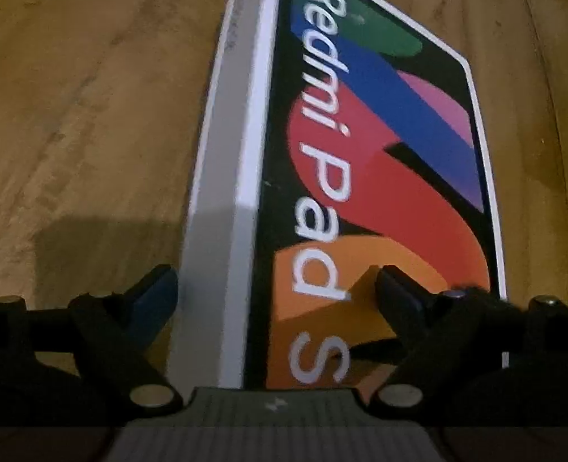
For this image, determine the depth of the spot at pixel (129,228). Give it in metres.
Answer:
~0.18 metres
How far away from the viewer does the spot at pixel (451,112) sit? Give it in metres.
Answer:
~0.21 metres
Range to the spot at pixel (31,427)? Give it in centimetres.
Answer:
~5 centimetres
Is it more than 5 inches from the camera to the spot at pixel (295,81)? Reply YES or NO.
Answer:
YES
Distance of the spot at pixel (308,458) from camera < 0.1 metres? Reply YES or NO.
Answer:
YES
